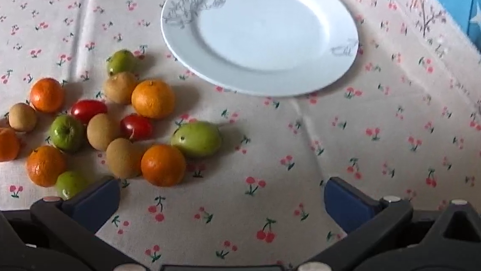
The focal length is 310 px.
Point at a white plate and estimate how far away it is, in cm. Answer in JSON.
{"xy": [257, 30], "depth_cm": 31.3}
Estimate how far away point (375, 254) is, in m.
0.064
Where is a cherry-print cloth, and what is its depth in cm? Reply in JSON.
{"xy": [421, 123], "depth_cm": 25.5}
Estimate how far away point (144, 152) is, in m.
0.220
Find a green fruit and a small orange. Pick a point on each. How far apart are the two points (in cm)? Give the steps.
Green fruit: at (199, 139), depth ≈ 21.9 cm
Small orange: at (163, 163), depth ≈ 20.4 cm
Gap in the image plane ≈ 2.7 cm
Depth gap = 21.9 − 20.4 = 1.5 cm
Total distance = √(gap in the image plane² + depth gap²) = √(2.7² + 1.5²) = 3.1 cm
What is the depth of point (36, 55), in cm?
29.0
